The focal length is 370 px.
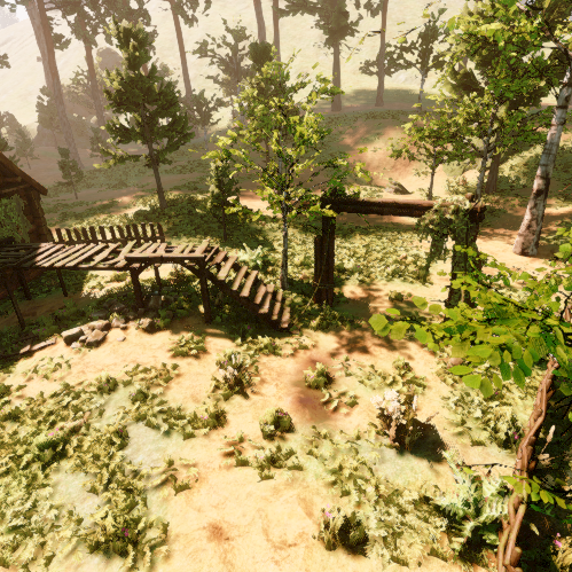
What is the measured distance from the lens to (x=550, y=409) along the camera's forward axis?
793 centimetres

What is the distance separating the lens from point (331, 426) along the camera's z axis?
7.42 metres

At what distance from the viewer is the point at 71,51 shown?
2704 inches

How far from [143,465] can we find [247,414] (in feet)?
7.23

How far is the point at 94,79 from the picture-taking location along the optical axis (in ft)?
115

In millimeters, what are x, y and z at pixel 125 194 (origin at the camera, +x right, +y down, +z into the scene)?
(-11860, -6736, 26149)

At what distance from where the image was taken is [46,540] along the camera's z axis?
17.2 feet

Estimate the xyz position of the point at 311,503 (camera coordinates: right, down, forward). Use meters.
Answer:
(0.38, 3.47, 5.90)

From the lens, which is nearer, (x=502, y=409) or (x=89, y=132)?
(x=502, y=409)

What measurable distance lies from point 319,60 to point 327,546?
6629 cm

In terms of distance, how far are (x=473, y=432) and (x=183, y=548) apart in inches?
218

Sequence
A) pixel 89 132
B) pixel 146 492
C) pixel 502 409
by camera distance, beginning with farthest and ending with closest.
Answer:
pixel 89 132, pixel 502 409, pixel 146 492

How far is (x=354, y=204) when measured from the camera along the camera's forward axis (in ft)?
32.2

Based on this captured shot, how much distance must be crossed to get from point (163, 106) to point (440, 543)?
64.0 feet

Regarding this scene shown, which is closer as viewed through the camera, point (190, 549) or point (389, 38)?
point (190, 549)

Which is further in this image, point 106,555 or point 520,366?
point 106,555

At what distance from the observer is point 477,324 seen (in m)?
2.49

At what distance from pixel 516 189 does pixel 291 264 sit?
19.1 metres

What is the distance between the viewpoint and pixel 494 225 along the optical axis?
1855 cm

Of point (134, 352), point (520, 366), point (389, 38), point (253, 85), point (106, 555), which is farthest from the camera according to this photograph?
point (389, 38)

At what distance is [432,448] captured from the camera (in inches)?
273

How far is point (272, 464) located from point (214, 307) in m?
5.42

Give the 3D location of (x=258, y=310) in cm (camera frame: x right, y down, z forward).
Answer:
(-80, 67, 1014)
